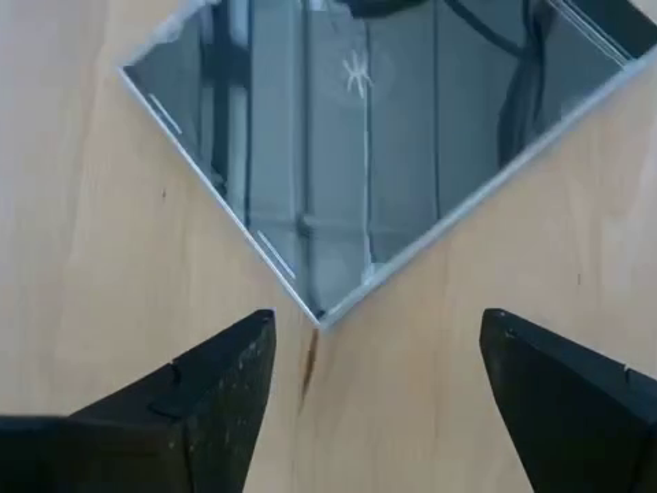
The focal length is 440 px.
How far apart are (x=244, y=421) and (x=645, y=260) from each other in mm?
138

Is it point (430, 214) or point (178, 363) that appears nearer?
point (178, 363)

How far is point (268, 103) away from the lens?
0.547 ft

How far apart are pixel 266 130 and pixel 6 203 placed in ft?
0.36

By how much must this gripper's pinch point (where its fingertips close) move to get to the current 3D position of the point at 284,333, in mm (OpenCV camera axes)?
(-25, 10, 46)

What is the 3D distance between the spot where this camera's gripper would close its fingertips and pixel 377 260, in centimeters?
4.7

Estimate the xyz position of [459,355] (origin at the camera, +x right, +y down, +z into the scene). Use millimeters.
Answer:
(44, 36, 148)

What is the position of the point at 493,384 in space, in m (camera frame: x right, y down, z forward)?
(0.035, 0.029, 0.094)

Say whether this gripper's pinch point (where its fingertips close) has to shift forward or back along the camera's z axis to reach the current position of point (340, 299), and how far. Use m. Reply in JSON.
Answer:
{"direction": "forward", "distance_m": 0.044}

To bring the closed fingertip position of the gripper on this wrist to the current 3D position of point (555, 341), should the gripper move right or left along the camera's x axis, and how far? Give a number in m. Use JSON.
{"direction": "right", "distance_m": 0.035}

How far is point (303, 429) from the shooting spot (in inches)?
5.90

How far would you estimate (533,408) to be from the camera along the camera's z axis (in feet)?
0.26

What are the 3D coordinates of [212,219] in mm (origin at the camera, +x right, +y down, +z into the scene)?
(-43, -10, 165)

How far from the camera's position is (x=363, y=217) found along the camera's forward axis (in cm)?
15.6

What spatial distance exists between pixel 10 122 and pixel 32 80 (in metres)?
0.02

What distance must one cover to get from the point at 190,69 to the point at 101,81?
39 millimetres

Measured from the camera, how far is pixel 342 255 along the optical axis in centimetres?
15.5

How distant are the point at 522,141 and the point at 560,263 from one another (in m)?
0.04

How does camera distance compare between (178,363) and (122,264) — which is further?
(122,264)

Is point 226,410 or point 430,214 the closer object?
point 226,410

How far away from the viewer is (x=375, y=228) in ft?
0.51

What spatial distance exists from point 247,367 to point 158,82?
0.14 metres

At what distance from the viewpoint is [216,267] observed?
16.2cm

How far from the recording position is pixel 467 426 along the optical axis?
14.4cm

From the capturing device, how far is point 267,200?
16.1cm
